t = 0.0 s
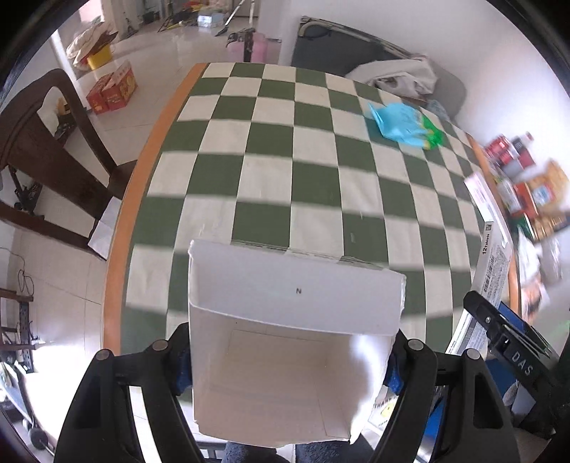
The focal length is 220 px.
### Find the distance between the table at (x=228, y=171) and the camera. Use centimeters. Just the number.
29.9

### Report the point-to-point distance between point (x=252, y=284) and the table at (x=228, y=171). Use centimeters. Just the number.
27.5

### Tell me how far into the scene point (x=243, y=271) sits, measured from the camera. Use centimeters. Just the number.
6.1

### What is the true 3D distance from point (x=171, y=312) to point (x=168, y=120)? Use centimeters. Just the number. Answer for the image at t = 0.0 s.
33.1

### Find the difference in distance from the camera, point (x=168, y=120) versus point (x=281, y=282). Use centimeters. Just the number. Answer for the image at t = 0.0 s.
25.2

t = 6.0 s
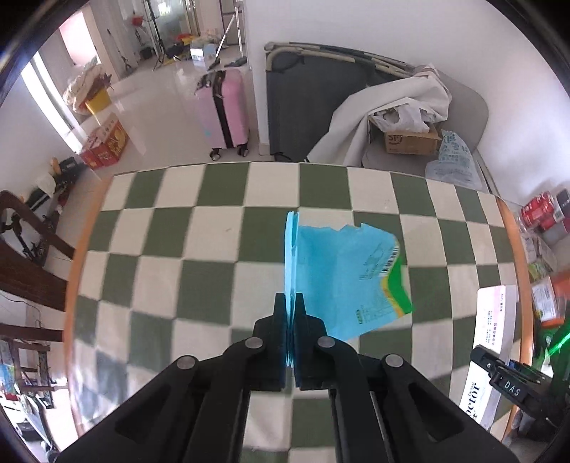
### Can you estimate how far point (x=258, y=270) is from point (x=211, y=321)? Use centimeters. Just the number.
8.6

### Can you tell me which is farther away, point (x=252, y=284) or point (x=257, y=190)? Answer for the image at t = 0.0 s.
point (x=257, y=190)

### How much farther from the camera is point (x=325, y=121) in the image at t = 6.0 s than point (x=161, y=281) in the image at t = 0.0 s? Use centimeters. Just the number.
63.1

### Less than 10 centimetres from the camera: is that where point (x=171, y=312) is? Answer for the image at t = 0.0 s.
Nope

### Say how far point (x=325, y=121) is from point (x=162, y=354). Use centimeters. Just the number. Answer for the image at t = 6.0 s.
101.1

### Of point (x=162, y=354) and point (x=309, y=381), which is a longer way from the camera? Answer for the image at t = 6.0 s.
point (x=162, y=354)

